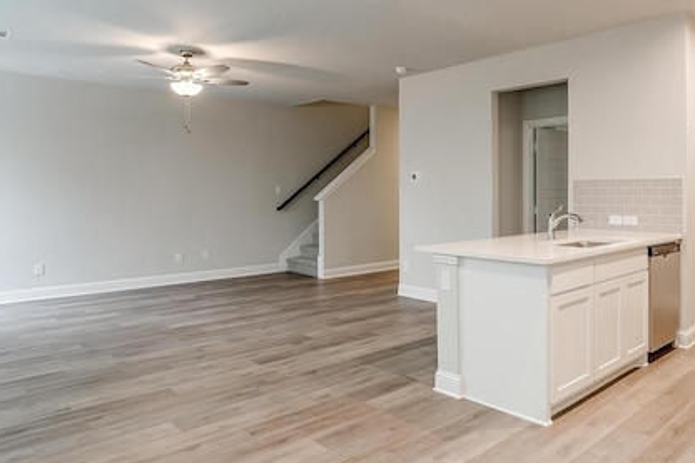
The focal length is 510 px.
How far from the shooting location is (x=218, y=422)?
10.4 ft

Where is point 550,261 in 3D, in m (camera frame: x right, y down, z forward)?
(1.09, 0.16, 2.64)

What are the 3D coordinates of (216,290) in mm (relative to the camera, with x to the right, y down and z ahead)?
(-1761, 781, 7391)

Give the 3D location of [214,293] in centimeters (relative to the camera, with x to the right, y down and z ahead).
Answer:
(-172, 80, 714)

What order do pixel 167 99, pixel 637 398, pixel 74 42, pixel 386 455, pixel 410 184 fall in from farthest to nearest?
pixel 167 99
pixel 410 184
pixel 74 42
pixel 637 398
pixel 386 455

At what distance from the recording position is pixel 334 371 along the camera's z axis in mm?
3881

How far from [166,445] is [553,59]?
4451 mm

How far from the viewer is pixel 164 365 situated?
424 cm

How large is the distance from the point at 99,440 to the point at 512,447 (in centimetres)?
220

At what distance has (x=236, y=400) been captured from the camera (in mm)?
3464

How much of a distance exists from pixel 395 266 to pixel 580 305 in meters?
5.95

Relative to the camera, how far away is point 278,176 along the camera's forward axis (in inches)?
346

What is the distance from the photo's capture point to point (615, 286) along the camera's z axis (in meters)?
3.27

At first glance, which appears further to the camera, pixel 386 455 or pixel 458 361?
pixel 458 361

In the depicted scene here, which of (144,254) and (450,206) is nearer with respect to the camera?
(450,206)

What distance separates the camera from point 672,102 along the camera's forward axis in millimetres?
3885

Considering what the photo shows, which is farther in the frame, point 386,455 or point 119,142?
point 119,142

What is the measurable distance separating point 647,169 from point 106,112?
6.68 metres

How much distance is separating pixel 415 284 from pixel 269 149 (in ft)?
12.0

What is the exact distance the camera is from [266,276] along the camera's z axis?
8428mm

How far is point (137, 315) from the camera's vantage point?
6.00m

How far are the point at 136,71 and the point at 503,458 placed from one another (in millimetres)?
5797

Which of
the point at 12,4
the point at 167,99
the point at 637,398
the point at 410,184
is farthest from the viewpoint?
the point at 167,99
